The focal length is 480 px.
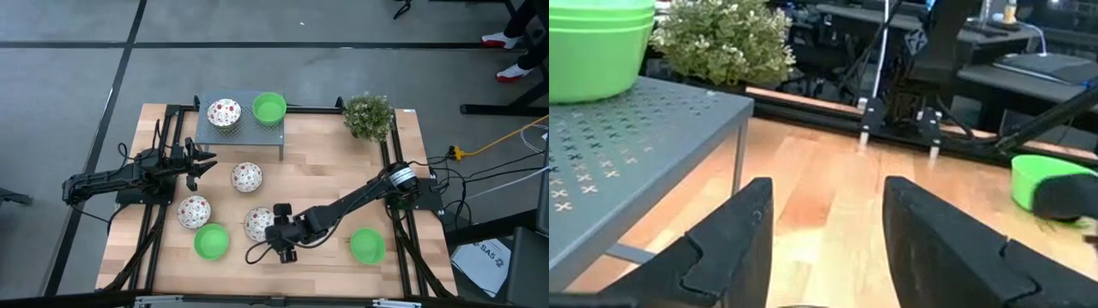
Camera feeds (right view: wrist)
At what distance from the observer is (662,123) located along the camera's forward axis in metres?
0.270

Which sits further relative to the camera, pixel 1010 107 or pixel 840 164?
pixel 1010 107

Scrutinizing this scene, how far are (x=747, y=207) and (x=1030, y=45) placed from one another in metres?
1.438

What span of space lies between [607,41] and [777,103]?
0.536m

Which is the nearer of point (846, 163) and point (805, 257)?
point (805, 257)

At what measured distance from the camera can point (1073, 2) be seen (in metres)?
2.651

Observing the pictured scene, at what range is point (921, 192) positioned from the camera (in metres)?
0.097

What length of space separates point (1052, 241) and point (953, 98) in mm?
586

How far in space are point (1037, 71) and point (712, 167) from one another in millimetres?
873

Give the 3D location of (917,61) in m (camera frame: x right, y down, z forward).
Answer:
(0.132, -0.132, 0.695)

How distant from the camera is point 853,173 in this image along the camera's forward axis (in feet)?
2.059

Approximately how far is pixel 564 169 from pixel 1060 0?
294.2cm

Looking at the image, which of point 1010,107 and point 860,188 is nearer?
point 860,188

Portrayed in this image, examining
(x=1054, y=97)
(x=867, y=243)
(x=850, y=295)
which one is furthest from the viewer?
(x=1054, y=97)

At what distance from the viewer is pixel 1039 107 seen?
38.78 inches

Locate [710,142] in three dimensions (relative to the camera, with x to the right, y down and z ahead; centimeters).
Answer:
(-6.4, -0.7, 26.6)

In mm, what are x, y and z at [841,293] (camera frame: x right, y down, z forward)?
(13, 112, 399)

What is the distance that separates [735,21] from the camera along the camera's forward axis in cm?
59.4

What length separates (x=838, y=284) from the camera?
408mm

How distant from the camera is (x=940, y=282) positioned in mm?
77

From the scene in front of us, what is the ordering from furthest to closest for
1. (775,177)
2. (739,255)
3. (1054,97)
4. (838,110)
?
(1054,97) → (838,110) → (775,177) → (739,255)

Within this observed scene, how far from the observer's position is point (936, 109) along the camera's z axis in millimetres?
767

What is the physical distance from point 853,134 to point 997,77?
1.569 feet
